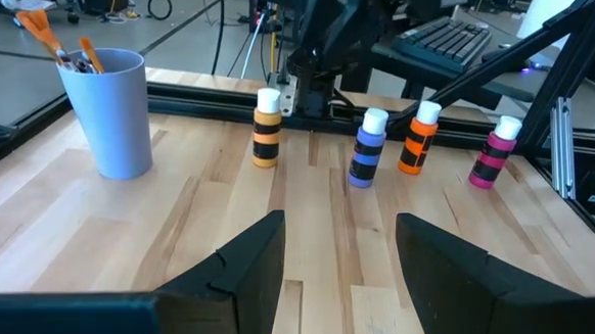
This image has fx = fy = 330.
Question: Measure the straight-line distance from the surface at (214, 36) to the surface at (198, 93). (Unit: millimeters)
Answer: My estimate is 3474 mm.

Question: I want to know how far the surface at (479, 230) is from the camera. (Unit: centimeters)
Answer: The surface at (479, 230) sits about 38 cm away.

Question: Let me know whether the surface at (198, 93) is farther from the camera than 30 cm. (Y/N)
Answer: Y

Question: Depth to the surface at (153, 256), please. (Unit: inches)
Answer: The camera is 12 in from the surface at (153, 256).

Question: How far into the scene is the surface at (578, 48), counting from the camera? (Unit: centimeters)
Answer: Somewhere near 44 cm.

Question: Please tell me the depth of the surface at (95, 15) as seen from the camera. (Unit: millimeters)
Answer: 3743 mm, roughly.

